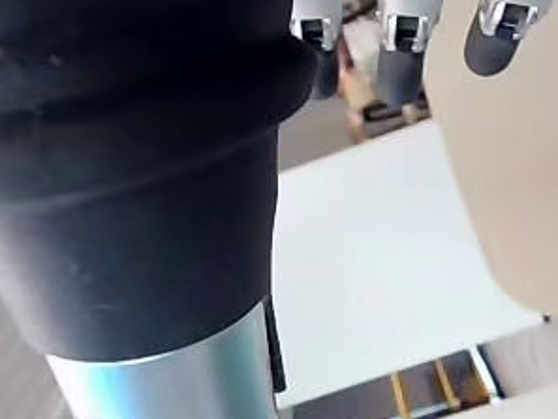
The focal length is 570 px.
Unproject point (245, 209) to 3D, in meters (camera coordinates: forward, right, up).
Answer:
(0.062, -0.004, 0.000)

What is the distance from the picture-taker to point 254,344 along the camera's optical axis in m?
0.069

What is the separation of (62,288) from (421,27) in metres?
0.130

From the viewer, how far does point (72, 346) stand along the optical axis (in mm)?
62

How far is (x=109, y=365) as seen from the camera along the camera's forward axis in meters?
0.062

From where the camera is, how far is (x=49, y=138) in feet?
0.162

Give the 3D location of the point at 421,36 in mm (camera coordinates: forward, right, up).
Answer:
(161, 41, 49)

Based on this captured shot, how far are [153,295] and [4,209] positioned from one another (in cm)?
1.6

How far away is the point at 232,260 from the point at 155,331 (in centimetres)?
1.1

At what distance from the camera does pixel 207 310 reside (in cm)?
6.2

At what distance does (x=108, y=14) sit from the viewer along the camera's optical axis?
4.7cm

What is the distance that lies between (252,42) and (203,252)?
0.071 ft

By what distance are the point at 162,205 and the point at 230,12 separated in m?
0.019

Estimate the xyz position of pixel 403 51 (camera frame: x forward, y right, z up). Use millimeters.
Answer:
(162, 36, 45)

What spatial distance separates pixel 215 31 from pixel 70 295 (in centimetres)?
3.0

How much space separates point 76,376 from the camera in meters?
0.064

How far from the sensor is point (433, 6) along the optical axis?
148 millimetres

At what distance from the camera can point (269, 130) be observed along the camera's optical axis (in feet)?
0.204
